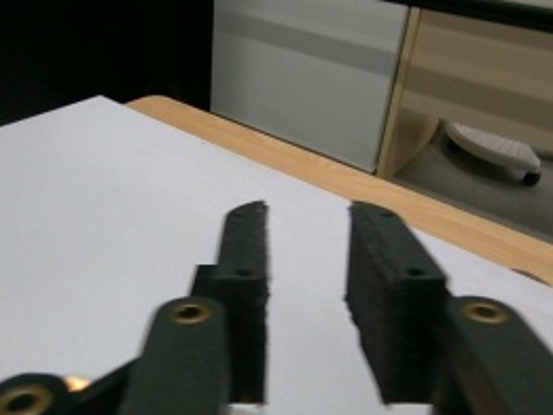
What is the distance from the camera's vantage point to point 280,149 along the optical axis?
0.579m

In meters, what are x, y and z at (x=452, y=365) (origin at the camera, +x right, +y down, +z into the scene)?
(0.025, 0.023, 0.067)

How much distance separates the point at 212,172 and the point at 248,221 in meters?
0.386

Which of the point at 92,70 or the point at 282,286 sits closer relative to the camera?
the point at 282,286

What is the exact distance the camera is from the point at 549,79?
3.984 feet

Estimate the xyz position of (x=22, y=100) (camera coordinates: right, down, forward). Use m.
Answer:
(-0.686, -0.289, 1.224)

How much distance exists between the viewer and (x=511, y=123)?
1.321 m

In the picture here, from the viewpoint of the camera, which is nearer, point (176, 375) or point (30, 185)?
point (176, 375)

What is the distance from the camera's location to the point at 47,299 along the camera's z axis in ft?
1.040

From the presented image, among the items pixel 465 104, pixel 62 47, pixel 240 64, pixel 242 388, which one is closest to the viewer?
pixel 242 388

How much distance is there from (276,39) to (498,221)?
0.987 metres

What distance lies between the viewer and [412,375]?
0.080m

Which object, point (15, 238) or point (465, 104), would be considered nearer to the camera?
point (15, 238)

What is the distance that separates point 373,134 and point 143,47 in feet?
2.710

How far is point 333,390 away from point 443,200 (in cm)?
149.1

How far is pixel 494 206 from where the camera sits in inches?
64.55

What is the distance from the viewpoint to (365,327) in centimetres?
9.1

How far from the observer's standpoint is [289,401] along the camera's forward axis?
26.8 centimetres

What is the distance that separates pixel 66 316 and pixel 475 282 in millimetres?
306

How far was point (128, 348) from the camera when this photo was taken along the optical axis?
11.39 inches

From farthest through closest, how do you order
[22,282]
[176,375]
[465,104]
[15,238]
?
[465,104] > [15,238] > [22,282] > [176,375]

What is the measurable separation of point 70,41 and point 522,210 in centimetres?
156.7

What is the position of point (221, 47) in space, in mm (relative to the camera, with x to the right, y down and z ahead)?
(-212, -614, 1767)
